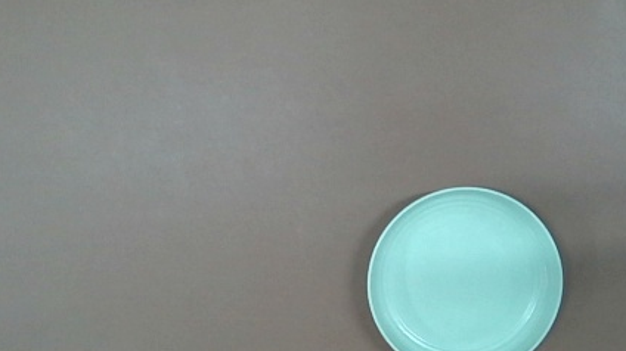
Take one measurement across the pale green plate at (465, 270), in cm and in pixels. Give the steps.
True size ~ 19.7 cm
Opposite edges: (398, 215), (532, 350)
Apparent size = sqrt((532 - 398)**2 + (350 - 215)**2) = 190 px
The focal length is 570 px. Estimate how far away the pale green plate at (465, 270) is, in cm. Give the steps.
Distance = focal length * true size / apparent size = 570 * 19.7 / 190 = 59.1 cm
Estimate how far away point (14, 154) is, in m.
0.607
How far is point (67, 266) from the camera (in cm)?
61.6
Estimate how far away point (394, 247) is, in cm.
59.8
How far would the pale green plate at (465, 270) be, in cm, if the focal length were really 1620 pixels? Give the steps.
Distance = focal length * true size / apparent size = 1620 * 19.7 / 190 = 168.0 cm
